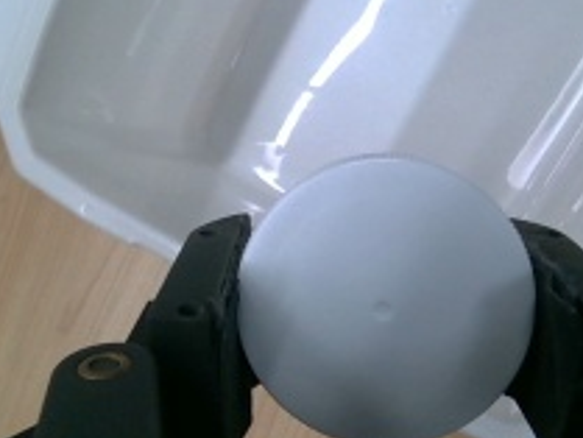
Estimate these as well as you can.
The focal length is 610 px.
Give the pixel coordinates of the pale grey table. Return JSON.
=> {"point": null}
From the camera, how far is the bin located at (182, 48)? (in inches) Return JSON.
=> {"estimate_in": 10.3}
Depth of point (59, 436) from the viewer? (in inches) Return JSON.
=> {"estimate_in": 2.4}
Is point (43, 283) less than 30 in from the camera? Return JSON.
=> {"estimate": true}
